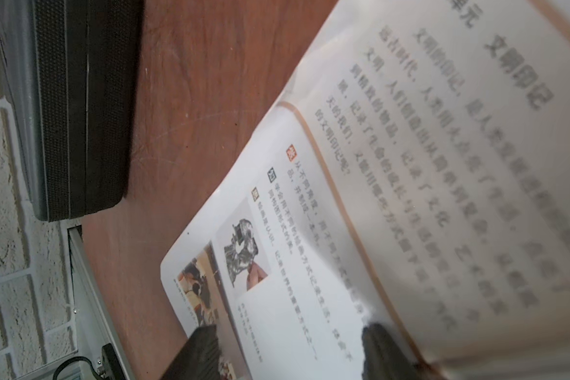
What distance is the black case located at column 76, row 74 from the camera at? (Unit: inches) 7.9 inches from the camera.
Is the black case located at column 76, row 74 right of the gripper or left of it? Pretty sure it's left.
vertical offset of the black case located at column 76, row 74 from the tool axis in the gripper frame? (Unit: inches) It's 1.6 inches up.
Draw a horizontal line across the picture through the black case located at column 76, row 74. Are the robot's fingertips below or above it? The robot's fingertips appear below the black case located at column 76, row 74 in the picture.
